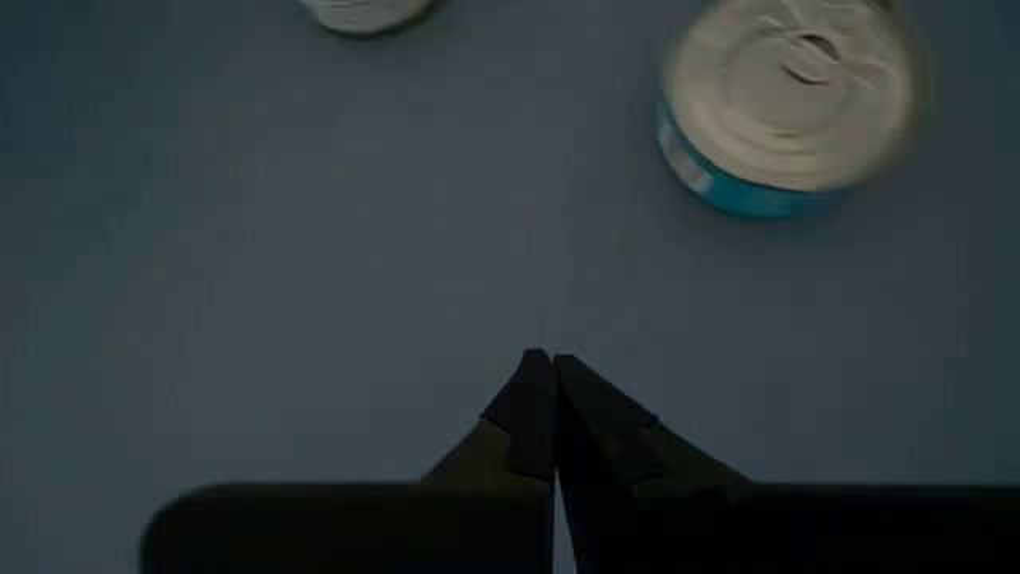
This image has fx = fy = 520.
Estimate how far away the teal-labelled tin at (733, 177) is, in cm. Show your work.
Actual size ≈ 6.2 cm
Edges: (657, 138), (803, 213)
Apparent size = sqrt((803 - 657)^2 + (213 - 138)^2) = 164 px
Depth = focal length * actual size / apparent size = 520 * 6.2 / 164 = 19.7 cm
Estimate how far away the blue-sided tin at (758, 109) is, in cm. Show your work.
Actual size ≈ 8.9 cm
Edges: (659, 109), (920, 109)
Apparent size = 920 - 659 = 261 px
Depth = focal length * actual size / apparent size = 520 * 8.9 / 261 = 17.7 cm
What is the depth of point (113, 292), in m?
0.23
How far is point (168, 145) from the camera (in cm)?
24.4
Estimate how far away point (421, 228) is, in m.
0.22
